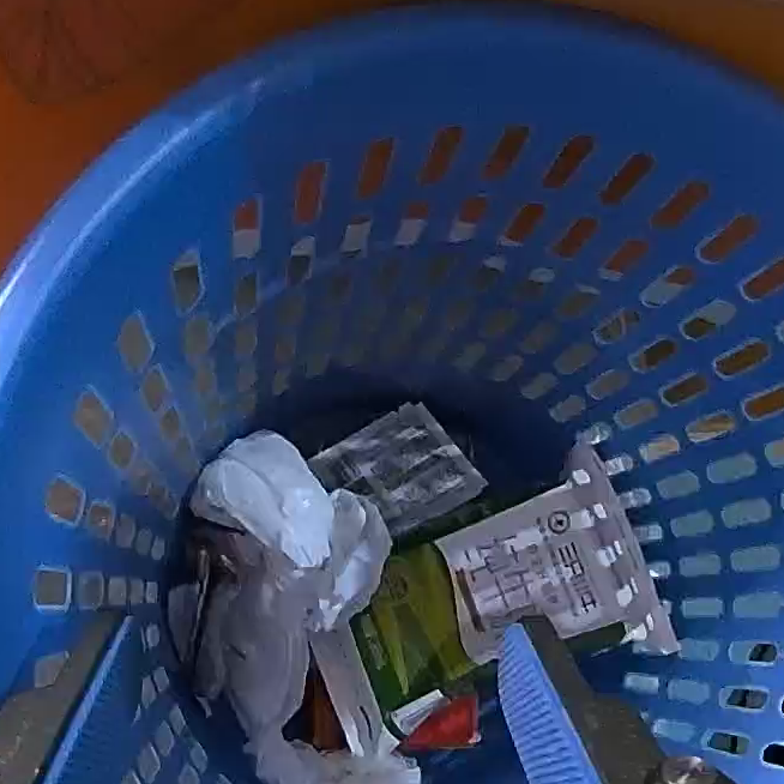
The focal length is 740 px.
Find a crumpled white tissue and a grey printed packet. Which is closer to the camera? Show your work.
Crumpled white tissue: at (300, 547), depth ≈ 27.5 cm
Grey printed packet: at (403, 456), depth ≈ 33.1 cm
Comparison: 27.5 < 33.1
Answer: crumpled white tissue
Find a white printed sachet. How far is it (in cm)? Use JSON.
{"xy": [553, 570], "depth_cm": 28.6}
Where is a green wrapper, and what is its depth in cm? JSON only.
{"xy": [410, 641], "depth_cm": 29.4}
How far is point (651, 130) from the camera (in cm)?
15.3
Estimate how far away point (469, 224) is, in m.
0.202
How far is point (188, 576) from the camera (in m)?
0.292
